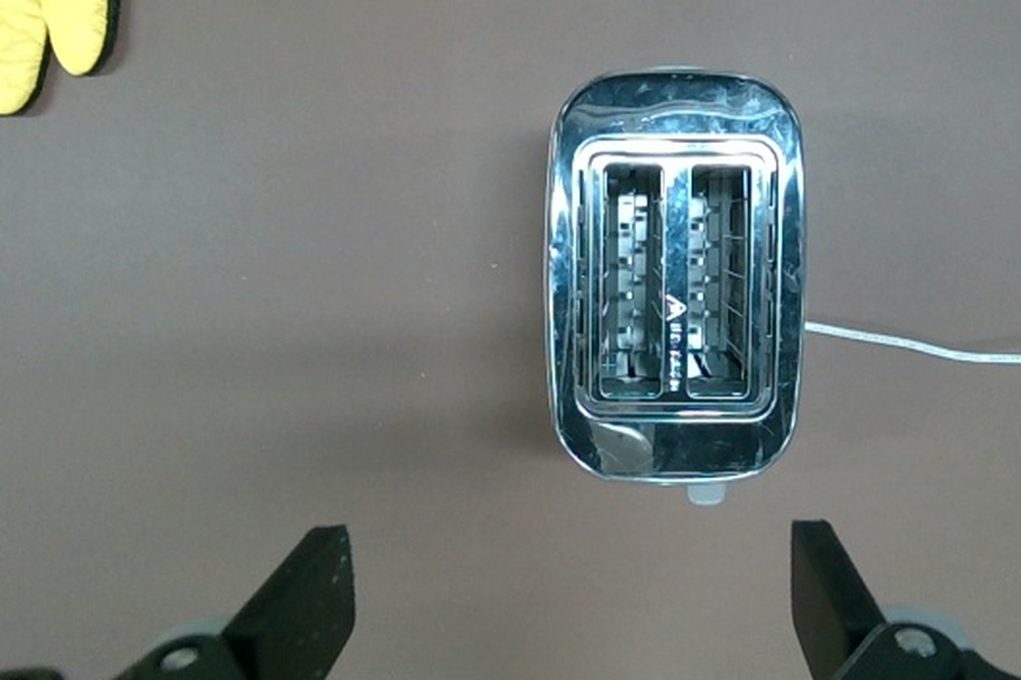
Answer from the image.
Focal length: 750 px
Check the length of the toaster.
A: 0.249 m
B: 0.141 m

A

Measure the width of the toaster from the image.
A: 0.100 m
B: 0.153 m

B

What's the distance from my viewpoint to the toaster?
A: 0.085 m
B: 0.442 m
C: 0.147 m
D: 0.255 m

B

